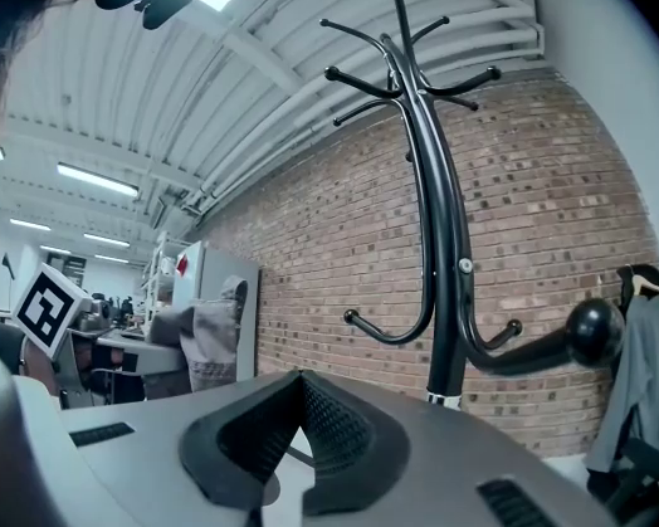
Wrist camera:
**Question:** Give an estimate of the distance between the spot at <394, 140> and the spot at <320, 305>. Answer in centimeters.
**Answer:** 120.1

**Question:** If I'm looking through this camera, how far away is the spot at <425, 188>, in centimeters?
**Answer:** 20.3

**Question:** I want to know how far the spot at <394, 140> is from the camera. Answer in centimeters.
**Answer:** 114.3

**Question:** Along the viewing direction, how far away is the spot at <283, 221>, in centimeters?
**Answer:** 154.8

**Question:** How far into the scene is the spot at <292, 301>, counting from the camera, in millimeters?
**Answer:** 1326

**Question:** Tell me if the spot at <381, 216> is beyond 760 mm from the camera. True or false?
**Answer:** True.

